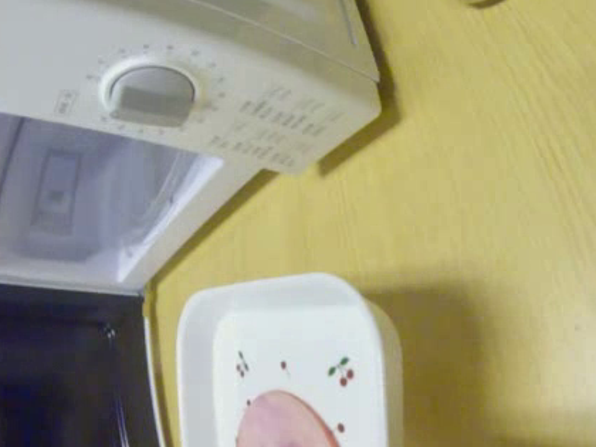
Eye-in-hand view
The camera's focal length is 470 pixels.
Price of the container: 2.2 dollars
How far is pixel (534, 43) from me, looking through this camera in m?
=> 0.176m
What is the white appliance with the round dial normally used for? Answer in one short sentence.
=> It is used for heating food.
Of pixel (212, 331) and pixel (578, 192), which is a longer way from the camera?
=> pixel (212, 331)
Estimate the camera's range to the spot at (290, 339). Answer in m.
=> 0.207m
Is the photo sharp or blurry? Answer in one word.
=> Blurry
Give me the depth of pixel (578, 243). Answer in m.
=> 0.145m
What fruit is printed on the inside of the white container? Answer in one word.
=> Cherries
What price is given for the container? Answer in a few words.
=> 2.2 dollars
